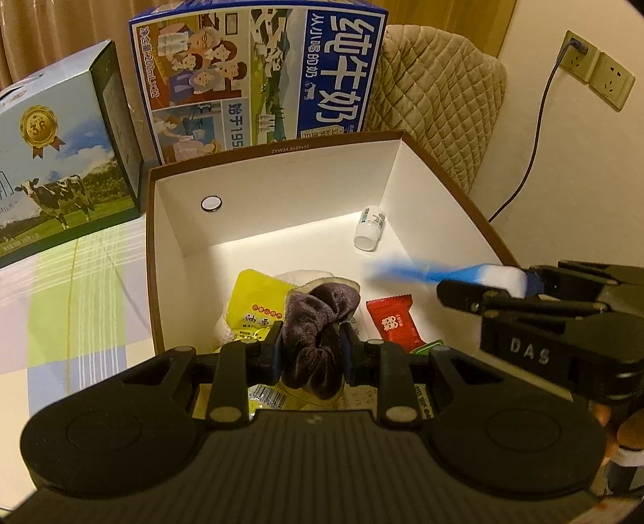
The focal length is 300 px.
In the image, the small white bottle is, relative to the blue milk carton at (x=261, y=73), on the right.
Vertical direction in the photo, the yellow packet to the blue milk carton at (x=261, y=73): up.
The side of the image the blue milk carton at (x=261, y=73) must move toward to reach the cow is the left.
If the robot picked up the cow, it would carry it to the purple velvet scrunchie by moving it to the right in the frame.
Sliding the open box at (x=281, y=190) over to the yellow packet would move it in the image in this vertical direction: down.
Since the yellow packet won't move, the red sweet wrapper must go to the left in the image to meet it.
